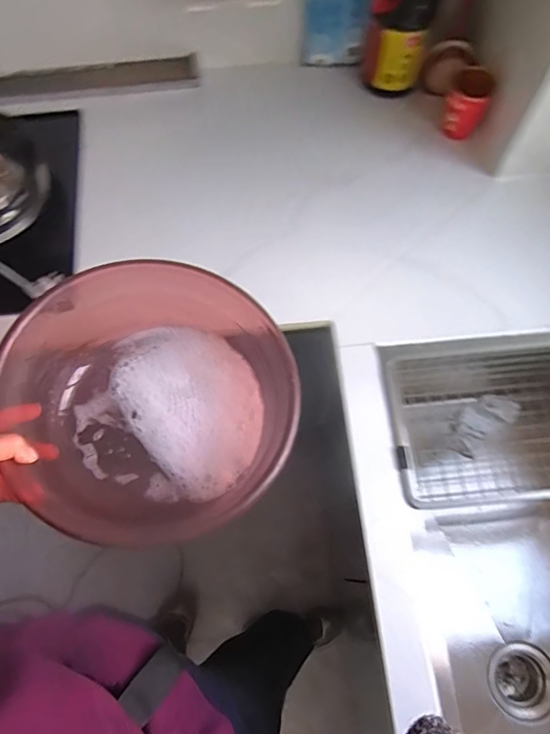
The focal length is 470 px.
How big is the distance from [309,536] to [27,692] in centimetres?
114.0

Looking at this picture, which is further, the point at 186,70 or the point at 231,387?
the point at 186,70

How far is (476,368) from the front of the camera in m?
0.77

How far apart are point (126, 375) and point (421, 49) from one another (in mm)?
745

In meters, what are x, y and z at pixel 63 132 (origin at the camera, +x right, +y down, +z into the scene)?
(-0.402, -0.434, 0.947)

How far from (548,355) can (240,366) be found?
1.623 ft

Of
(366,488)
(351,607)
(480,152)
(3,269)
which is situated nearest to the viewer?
(366,488)

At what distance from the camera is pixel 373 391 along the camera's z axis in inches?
26.81

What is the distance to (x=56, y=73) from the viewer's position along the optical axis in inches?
38.38

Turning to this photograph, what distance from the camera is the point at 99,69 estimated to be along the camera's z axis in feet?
3.12

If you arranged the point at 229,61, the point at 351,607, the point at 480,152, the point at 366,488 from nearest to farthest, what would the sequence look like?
the point at 366,488
the point at 480,152
the point at 229,61
the point at 351,607

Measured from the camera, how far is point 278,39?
93.4 cm

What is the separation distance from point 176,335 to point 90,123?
1.848 feet

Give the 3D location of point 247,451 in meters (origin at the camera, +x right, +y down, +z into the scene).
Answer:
(-0.033, 0.107, 0.566)

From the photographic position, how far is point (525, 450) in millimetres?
751

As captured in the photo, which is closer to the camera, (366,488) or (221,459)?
(221,459)

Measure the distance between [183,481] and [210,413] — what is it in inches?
3.47

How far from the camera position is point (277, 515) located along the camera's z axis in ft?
4.51

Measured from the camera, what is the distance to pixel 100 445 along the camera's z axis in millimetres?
568

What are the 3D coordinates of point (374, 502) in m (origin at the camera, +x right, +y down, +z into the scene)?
(0.135, 0.188, 0.627)

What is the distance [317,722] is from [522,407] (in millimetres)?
1040

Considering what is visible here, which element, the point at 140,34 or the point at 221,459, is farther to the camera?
the point at 140,34

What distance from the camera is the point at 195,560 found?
4.249 feet
